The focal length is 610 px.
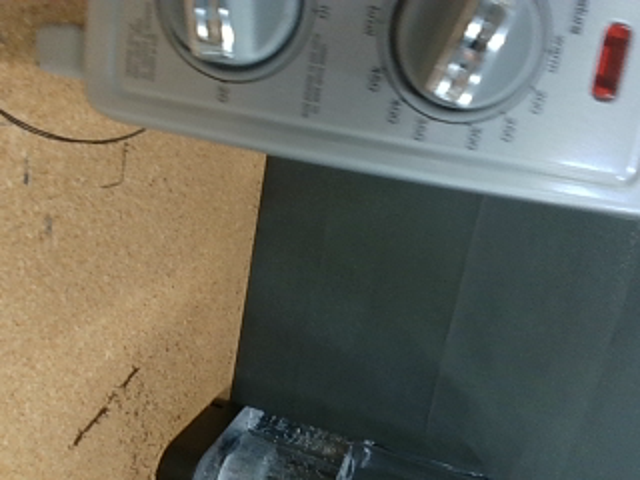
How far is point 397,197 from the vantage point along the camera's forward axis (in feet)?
1.729

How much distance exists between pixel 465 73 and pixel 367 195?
392 mm

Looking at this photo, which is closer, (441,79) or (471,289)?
(441,79)

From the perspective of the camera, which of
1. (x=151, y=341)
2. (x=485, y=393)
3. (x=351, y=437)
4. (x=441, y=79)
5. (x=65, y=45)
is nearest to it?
(x=441, y=79)

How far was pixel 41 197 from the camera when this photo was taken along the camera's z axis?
28.1 cm

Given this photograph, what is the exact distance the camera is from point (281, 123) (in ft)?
0.552

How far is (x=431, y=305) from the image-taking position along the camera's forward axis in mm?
537

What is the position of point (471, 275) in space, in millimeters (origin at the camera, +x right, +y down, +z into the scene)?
(120, 32, 520)

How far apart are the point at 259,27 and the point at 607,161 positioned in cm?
9.9

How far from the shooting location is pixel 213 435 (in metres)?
0.519

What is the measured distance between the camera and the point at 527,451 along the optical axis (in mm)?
543

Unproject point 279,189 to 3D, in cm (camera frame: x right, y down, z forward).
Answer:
(-4.6, -4.4, 55.7)

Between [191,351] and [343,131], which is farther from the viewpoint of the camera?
[191,351]

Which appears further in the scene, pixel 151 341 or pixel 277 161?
pixel 277 161

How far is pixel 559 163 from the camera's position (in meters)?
0.165

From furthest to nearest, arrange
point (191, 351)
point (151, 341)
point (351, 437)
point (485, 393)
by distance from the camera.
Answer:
point (351, 437)
point (485, 393)
point (191, 351)
point (151, 341)

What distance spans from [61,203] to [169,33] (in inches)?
6.21

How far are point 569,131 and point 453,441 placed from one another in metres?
0.454

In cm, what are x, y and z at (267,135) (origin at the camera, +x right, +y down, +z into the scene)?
(-1.7, -2.8, 17.0)

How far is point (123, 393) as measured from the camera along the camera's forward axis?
398 millimetres

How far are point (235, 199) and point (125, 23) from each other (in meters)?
0.336

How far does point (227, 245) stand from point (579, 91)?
38.3 cm

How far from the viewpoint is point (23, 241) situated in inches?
10.85
